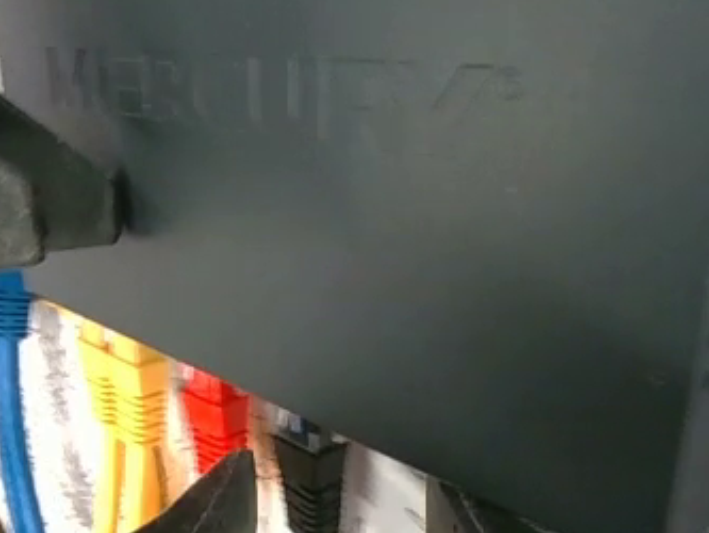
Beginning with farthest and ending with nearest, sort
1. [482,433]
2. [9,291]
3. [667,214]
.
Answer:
[9,291] → [482,433] → [667,214]

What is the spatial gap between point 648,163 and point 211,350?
8.8 cm

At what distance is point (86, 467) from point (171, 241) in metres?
0.139

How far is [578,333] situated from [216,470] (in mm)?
62

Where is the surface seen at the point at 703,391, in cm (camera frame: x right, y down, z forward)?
(3.7, 1.3, 8.8)

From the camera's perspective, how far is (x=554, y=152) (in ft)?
0.306

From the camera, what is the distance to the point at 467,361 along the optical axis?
108 mm

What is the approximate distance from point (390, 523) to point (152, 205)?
7.6cm

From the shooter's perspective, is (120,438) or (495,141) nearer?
(495,141)

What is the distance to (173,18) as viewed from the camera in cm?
13.8

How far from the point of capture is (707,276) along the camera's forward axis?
0.084 meters

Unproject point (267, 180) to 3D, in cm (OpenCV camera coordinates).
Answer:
(-1.3, -1.3, 12.9)

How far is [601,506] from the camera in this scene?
9.7cm

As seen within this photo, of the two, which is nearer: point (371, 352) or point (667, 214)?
point (667, 214)

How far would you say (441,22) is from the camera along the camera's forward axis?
0.331ft

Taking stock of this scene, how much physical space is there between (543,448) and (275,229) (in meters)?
0.053

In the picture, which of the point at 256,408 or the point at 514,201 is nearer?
the point at 514,201

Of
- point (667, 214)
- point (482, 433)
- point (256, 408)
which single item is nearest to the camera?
point (667, 214)

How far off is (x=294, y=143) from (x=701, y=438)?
67 millimetres

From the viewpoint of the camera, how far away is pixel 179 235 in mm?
149

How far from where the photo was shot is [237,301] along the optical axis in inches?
5.54

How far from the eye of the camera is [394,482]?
0.523 feet

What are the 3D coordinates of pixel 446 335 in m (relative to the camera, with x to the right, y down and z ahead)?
(0.012, 0.009, 0.110)
